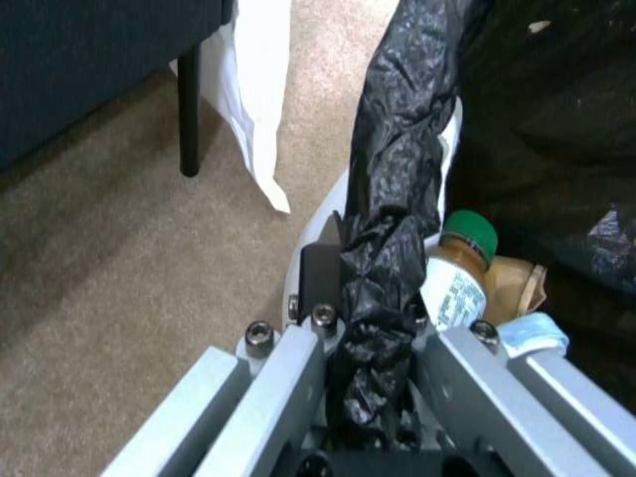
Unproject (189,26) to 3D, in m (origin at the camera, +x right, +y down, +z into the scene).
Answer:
(-0.115, -0.144, 0.289)

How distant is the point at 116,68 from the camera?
24.3 cm

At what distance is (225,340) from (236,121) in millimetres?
221

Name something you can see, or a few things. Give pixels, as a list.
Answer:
- green-capped bottle [456, 275]

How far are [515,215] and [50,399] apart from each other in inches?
17.75

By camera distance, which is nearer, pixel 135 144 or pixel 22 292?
pixel 22 292

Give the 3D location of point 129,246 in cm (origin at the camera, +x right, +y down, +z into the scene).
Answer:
(-23.6, 0.7, 40.4)

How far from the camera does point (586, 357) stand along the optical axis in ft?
0.708

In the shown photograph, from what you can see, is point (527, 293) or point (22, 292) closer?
point (527, 293)

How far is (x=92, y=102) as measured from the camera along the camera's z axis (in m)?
0.239

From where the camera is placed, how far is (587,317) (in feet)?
0.710

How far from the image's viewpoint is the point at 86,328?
0.358 meters

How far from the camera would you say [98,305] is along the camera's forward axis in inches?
14.57

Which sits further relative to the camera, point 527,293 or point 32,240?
point 32,240

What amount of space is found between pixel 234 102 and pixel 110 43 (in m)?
0.196

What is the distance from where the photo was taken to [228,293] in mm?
424

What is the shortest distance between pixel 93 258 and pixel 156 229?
0.074 meters

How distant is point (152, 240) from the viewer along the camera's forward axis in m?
0.415
